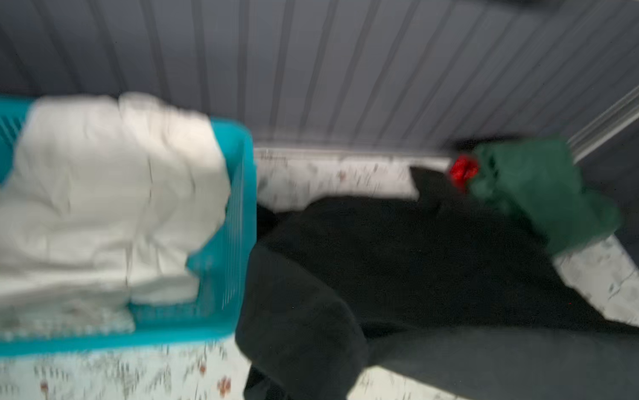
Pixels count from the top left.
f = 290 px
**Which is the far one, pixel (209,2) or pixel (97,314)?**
Pixel (209,2)

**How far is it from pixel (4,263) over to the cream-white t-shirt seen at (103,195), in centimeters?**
11.9 cm

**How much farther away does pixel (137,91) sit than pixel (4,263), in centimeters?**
12.5 cm

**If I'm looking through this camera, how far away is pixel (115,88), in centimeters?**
41.8 cm

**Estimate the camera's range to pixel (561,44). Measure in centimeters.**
49.7 cm

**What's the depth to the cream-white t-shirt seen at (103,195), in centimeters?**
39.1 cm

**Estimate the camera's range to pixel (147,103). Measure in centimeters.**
36.6 cm

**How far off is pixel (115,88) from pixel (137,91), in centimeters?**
2.8 cm

